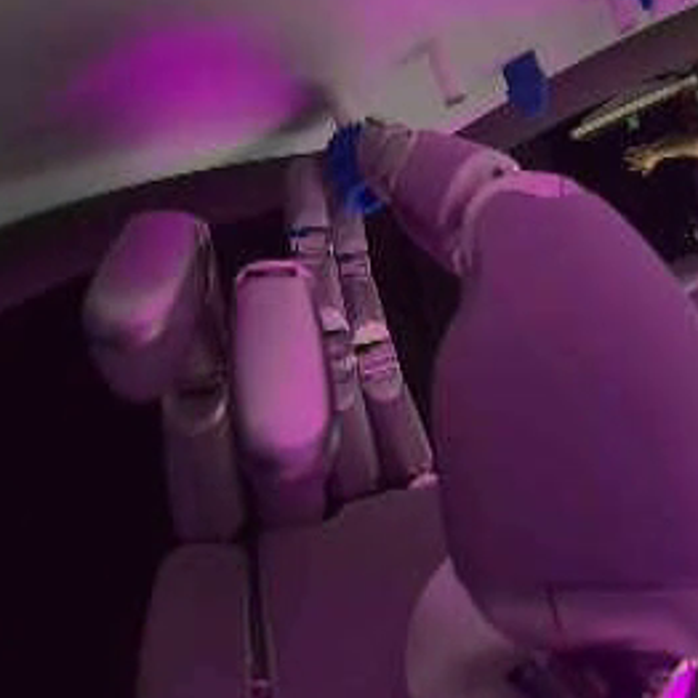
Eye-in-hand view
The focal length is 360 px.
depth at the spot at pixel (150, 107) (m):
0.073
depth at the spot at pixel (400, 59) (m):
0.103
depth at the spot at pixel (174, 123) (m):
0.085
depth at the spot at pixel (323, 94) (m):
0.108
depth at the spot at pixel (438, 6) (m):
0.077
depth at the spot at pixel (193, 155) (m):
0.110
